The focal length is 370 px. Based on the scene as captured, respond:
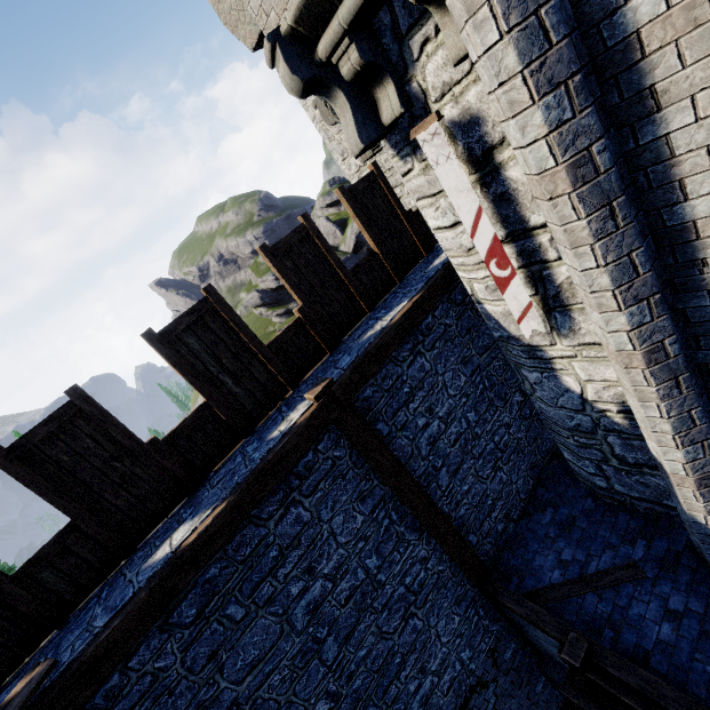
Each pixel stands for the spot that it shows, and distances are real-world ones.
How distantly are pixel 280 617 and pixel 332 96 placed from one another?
6.46 meters

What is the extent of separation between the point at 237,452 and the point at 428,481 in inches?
124

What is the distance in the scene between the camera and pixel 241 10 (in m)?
6.09

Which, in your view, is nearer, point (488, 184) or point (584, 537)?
point (488, 184)

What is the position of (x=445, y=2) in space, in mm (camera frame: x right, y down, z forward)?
(746, -2913, 3017)

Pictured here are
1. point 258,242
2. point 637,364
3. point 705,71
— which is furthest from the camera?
point 258,242

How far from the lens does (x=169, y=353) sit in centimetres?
499

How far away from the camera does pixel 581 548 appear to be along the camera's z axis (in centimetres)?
631

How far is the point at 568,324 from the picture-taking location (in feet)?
15.0

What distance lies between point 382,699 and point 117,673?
3.90 meters

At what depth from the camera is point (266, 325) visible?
60.8m

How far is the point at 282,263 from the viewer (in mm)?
5909

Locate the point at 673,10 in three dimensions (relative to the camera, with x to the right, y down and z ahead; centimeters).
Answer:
(205, -222, 234)

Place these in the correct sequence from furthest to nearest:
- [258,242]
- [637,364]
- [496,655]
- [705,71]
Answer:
[258,242] → [496,655] → [637,364] → [705,71]

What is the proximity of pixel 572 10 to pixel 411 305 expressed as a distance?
3705mm

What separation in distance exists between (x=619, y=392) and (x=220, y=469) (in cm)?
550

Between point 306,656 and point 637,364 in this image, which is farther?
point 306,656

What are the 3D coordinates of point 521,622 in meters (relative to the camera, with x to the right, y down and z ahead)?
(3.03, 4.85, 6.64)

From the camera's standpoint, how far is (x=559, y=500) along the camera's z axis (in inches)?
283

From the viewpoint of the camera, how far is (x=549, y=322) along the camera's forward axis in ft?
15.5

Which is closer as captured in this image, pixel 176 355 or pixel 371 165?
pixel 176 355

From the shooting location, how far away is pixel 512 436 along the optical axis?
24.1 ft

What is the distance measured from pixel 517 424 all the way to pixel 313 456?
14.9 feet
